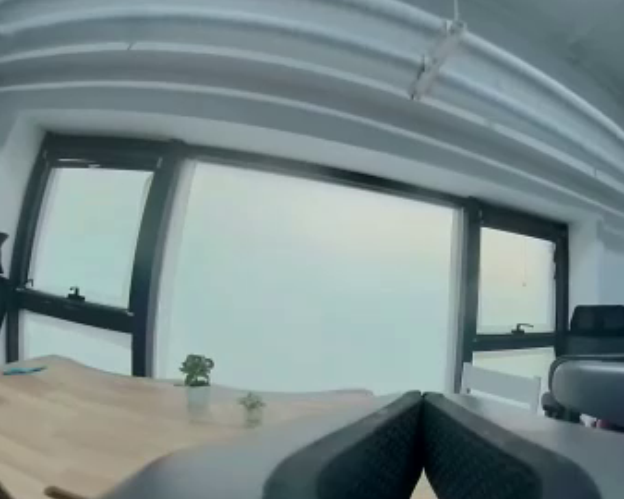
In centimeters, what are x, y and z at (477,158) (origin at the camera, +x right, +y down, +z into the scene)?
(82.9, -50.2, 123.6)

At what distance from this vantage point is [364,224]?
1514mm

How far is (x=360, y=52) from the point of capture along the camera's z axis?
0.93 m

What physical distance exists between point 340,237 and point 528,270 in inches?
51.05

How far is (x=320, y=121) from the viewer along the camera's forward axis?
1227mm

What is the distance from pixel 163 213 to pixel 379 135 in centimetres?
109.7

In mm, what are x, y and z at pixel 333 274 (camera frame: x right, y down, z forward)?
(107, 130, 1465)

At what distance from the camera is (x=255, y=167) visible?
1516mm

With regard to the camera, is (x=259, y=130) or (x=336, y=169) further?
(x=336, y=169)

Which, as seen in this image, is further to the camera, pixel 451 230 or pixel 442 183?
pixel 451 230

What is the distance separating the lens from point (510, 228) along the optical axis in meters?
1.47

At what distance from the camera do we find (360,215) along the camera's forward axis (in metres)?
1.52

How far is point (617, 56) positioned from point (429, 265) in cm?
251.0

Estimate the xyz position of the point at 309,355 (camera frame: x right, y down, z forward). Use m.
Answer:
(-0.033, 0.536, 1.397)

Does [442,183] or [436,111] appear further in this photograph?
[442,183]

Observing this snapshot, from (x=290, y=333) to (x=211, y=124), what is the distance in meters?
1.04

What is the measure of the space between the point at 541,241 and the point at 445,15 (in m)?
1.69

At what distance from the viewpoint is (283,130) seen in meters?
1.21

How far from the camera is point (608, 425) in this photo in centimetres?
6.1

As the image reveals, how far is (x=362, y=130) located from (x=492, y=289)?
1205 millimetres

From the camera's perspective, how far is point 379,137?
122.4 centimetres
